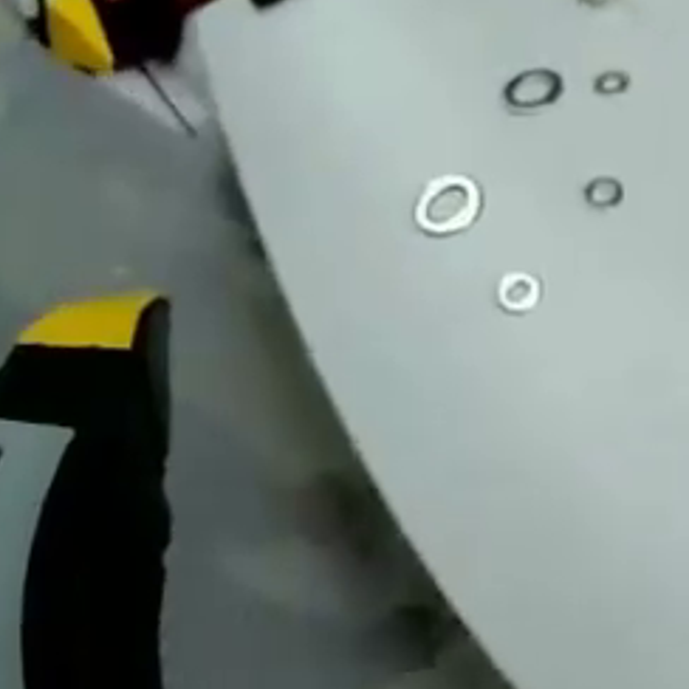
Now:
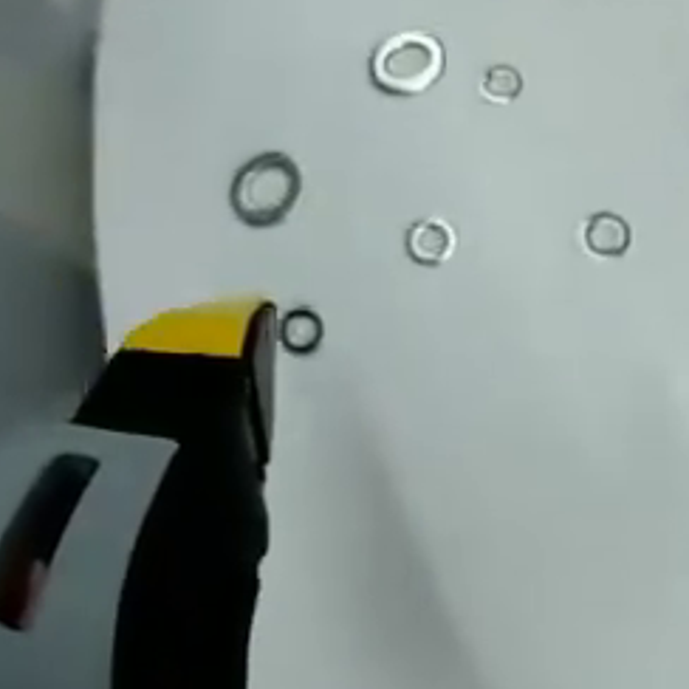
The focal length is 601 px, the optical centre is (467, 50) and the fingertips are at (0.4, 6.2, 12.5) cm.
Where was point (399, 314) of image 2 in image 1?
[593, 253]
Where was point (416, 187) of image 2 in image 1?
[571, 166]
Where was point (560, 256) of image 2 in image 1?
out of view
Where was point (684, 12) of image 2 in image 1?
out of view
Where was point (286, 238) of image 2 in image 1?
[478, 232]
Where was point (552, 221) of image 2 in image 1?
[687, 154]
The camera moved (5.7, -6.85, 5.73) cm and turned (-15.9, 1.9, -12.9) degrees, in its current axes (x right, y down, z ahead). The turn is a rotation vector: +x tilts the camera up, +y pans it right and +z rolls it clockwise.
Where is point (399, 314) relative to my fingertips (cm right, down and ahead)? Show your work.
Match in image 1: (593, 253)
Lens distortion: large, but it mostly cancels out here
With the camera's turn undone = (593, 253) rotated by (15.9, -1.9, 12.9) degrees = (539, 99)
Disparity in y = 99 - 314 = -215 px
Pixels from centre = 99 - 50 = 49 px
Depth = (focal length * move down - pixels from centre * move ahead) / disparity = (601 * (-6.85) - 49 * 5.73) / (-215) = (-4116.85 - 280.77) / (-215) = -4397.62 / (-215) = 20.5 cm
Right of the camera ~ -2.5 cm
Down from the camera ~ 9.7 cm
Offset = (right, down, depth) - fingertips = (-2.5, 9.7, 20.5) - (0.4, 6.2, 12.5) = (-2.9, 3.5, 8.0) cm
Would the fingertips close on that exact spot? no
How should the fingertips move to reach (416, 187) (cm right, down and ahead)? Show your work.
Match in image 1: (571, 166)
Lens distortion: small
With the camera's turn undone = (571, 166) rotated by (15.9, -1.9, 12.9) degrees = (540, 16)
Disparity in y = 16 - 187 = -171 px
Pixels from centre = 16 - 50 = -34 px
Depth = (focal length * move down - pixels from centre * move ahead) / disparity = (601 * (-6.85) - (-34) * 5.73) / (-171) = (-4116.85 - (-194.82)) / (-171) = -3922.03 / (-171) = 22.9 cm
Right of the camera ~ -2.0 cm
Down from the camera ~ 5.4 cm
Offset = (right, down, depth) - fingertips = (-2.0, 5.4, 22.9) - (0.4, 6.2, 12.5) = (-2.4, -0.8, 10.4) cm
Would the fingertips close on that exact spot? no
